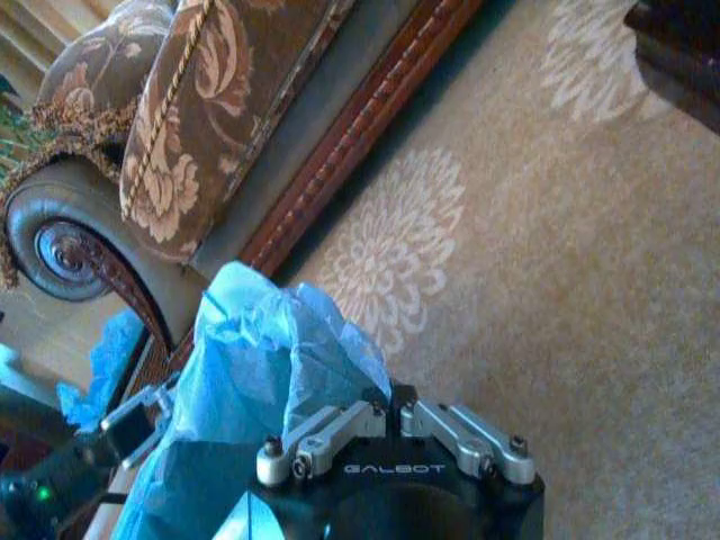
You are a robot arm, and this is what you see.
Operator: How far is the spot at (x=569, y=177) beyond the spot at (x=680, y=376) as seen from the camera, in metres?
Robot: 0.167 m.
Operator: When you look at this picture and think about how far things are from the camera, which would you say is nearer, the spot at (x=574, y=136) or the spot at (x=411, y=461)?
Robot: The spot at (x=411, y=461).
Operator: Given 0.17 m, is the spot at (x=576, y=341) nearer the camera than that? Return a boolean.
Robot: False
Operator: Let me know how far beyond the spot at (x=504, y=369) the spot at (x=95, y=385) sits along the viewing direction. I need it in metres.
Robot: 1.026 m.
